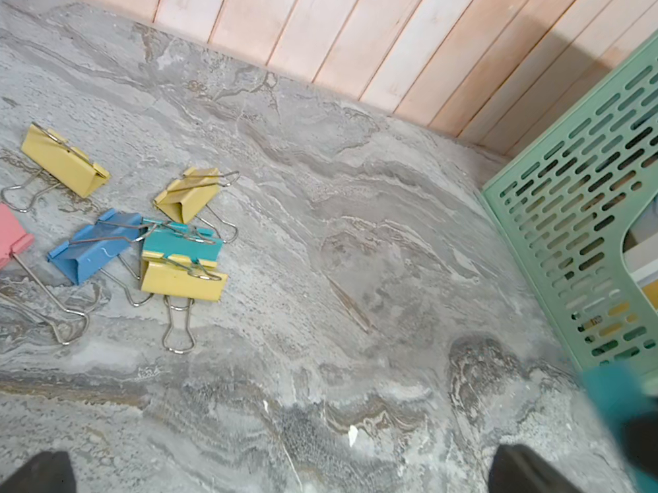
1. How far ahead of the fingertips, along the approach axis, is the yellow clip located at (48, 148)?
20.3 cm
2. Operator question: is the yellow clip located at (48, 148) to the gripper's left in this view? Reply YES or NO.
YES
